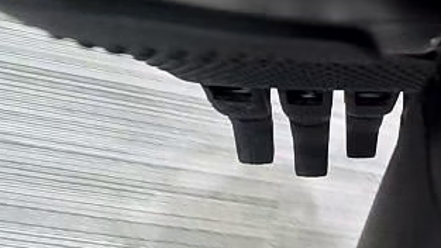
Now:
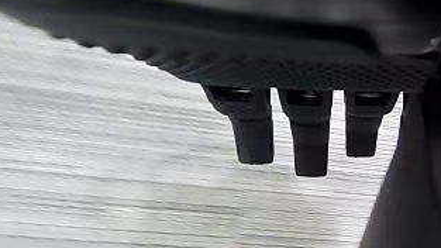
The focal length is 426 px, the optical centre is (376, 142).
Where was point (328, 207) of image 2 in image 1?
[360, 208]
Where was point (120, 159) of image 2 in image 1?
[174, 151]
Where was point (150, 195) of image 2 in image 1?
[198, 185]
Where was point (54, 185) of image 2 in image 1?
[115, 171]
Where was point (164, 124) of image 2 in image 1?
[214, 121]
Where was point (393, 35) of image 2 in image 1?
on the gripper
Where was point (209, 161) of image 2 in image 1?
hidden
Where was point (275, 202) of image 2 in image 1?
[311, 199]
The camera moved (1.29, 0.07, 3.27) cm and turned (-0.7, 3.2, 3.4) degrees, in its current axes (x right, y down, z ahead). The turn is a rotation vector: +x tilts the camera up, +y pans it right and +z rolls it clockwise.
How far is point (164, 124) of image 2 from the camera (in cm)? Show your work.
Match in image 1: (214, 121)
Lens distortion: small
Without the rotation = (214, 121) rotated by (0.7, -3.2, -3.4) degrees = (185, 126)
Disparity in x = 185 - 164 = 21 px
Pixels from centre = 185 - 376 = -191 px
Depth = (focal length × move right - pixels from centre × move ahead) / disparity = (426 × 1.29 - (-191) × 3.27) / 21 = (549.54 - (-624.57)) / 21 = 1174.11 / 21 = 55.9 cm
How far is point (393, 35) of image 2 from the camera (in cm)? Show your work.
Match in image 1: it moves with the camera, so can't triangulate
Estimated depth ≈ 6.6 cm
